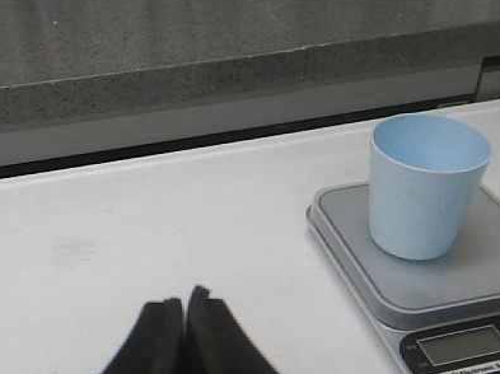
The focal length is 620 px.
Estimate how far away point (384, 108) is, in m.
0.698
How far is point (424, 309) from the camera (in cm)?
40.8
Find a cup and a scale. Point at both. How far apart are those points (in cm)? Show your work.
Cup: at (429, 158), depth ≈ 45.2 cm
Scale: at (485, 319), depth ≈ 41.7 cm
Offset across the image ≈ 11.2 cm
Depth offset = 45.2 − 41.7 = 3.5 cm
Distance = √(offset across the image² + depth offset²) = √(11.2² + 3.5²) = 11.7 cm
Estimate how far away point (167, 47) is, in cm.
62.8
